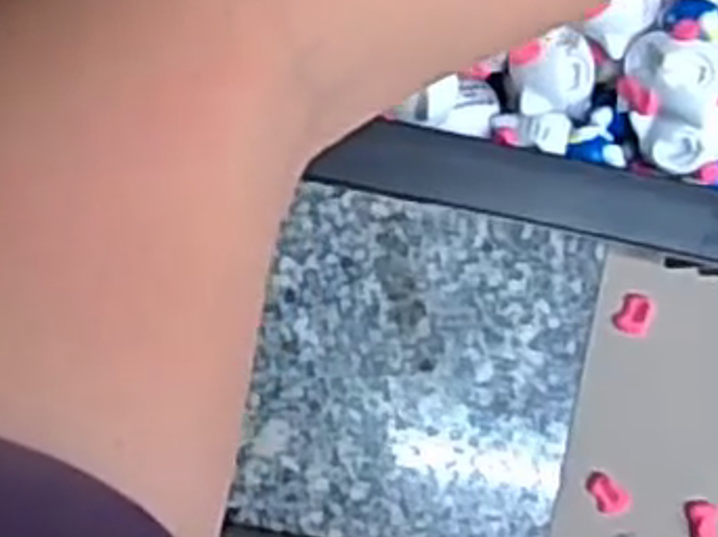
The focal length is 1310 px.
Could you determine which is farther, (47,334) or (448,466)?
(448,466)

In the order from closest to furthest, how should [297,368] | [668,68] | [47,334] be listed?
[47,334]
[668,68]
[297,368]

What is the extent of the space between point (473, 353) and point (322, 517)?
0.067m

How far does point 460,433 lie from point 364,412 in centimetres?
3.0

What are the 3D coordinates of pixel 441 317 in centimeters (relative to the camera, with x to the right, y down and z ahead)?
(2.4, 1.5, 40.1)

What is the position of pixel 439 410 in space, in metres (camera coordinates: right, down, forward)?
(0.024, 0.043, 0.400)

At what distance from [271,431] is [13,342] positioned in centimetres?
22.0

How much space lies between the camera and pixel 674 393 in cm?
40.3

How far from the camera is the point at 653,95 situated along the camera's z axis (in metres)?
0.348

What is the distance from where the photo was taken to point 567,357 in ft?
1.329

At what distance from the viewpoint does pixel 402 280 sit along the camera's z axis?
15.74 inches

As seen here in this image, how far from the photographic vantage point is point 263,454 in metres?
0.394

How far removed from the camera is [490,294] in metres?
0.403

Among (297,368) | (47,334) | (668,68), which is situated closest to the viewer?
(47,334)

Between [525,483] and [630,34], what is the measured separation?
0.136m

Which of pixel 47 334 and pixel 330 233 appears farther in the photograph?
pixel 330 233

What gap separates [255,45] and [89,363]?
0.210 ft

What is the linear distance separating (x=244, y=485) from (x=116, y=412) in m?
0.213

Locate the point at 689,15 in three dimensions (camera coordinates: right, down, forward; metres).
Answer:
(0.083, -0.064, 0.346)

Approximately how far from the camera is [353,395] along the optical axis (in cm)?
39.7

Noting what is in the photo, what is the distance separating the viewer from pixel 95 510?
0.579 ft

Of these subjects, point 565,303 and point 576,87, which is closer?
point 576,87

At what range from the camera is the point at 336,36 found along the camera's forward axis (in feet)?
0.752
